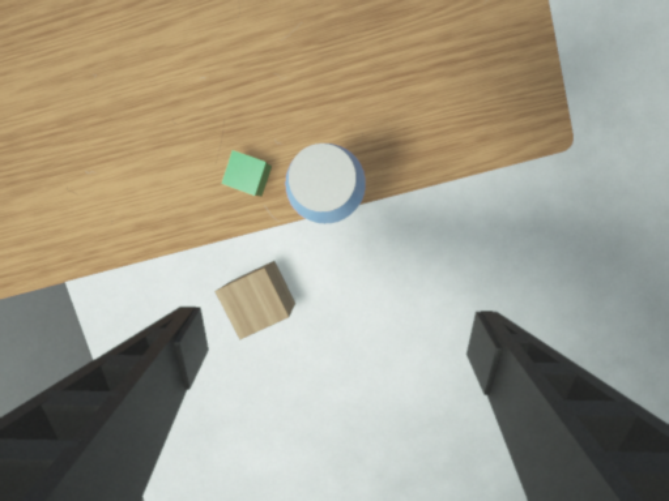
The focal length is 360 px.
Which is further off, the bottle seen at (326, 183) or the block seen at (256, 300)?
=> block
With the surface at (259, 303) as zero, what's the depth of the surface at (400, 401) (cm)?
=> 4.9
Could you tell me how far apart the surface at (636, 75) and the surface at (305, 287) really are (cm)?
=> 30.4
